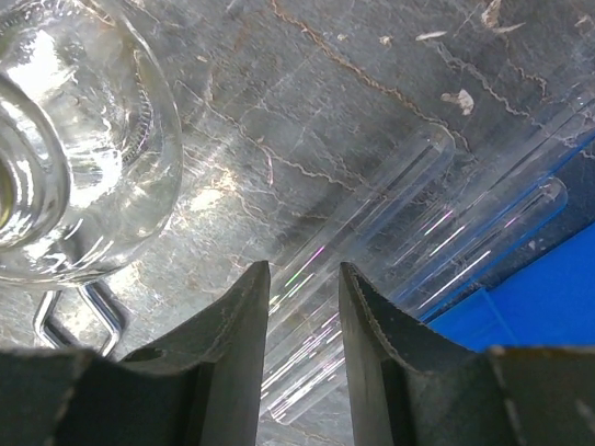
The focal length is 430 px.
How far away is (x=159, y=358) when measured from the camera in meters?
0.070

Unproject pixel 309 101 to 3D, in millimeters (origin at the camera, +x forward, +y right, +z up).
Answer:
(131, 4, 37)

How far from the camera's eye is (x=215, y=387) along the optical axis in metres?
0.065

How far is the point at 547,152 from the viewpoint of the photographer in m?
0.138

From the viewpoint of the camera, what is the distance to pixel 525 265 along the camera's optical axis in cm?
16.2

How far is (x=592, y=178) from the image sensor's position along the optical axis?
143 millimetres

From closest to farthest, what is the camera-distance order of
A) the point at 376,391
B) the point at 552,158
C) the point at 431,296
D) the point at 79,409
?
the point at 79,409
the point at 376,391
the point at 552,158
the point at 431,296

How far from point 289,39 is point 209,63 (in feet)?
0.080

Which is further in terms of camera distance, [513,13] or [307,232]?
[307,232]

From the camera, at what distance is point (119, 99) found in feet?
0.414

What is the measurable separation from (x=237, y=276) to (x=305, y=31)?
0.301 feet

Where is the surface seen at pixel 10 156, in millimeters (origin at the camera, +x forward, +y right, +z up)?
(76, -51, 12)

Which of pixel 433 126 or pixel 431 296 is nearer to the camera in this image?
pixel 433 126

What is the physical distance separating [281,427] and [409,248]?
0.392ft

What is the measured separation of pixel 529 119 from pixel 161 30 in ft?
0.378

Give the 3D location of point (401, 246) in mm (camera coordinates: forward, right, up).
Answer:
(158, 39, -8)

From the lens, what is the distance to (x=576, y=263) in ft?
0.467

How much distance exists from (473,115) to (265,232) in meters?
0.080

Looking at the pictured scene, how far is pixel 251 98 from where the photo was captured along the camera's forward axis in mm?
131

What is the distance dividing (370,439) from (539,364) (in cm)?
5.6

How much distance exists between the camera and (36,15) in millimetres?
119

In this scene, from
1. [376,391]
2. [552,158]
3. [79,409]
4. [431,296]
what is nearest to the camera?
[79,409]

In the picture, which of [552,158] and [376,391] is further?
[552,158]
